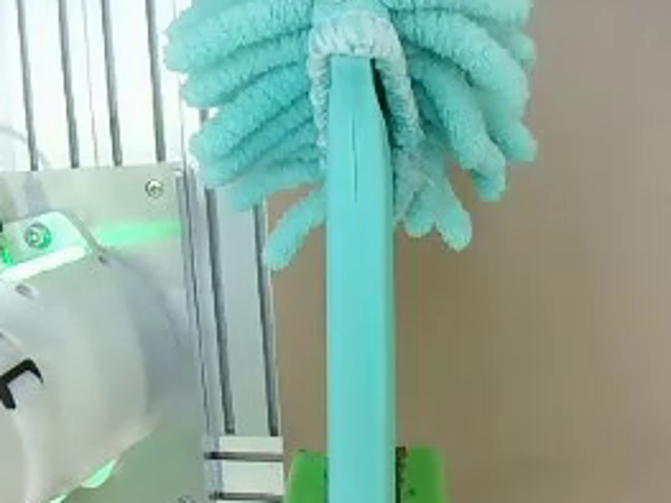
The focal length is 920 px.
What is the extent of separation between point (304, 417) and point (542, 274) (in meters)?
0.128

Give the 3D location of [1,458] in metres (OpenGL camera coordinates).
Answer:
(-0.153, -0.096, -0.398)

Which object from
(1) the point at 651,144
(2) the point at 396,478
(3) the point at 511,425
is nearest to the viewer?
(2) the point at 396,478

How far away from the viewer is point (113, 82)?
55.3cm

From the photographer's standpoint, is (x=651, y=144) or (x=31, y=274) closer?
(x=651, y=144)

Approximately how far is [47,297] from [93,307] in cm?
3.3

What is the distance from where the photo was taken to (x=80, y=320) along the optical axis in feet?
1.641

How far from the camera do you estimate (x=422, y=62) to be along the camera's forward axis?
13.6cm

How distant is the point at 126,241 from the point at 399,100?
455 mm

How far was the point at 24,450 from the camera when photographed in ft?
1.371

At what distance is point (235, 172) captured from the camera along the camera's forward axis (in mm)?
147

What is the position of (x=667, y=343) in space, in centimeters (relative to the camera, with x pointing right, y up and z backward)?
(14.7, -4.1, -38.8)

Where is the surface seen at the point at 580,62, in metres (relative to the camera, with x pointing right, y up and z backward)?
(0.103, 0.078, -0.370)

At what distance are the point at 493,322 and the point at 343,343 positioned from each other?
286 mm

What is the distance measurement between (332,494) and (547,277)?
0.288m

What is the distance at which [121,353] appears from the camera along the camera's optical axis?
524mm

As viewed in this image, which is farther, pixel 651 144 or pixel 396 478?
pixel 651 144

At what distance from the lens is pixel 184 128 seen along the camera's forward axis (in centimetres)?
55.1

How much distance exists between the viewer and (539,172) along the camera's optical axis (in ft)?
1.255

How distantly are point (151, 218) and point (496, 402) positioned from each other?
25.6cm

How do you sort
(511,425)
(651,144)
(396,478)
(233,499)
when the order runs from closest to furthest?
(396,478)
(651,144)
(511,425)
(233,499)

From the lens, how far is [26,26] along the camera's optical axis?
555 millimetres

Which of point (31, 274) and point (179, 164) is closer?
point (31, 274)
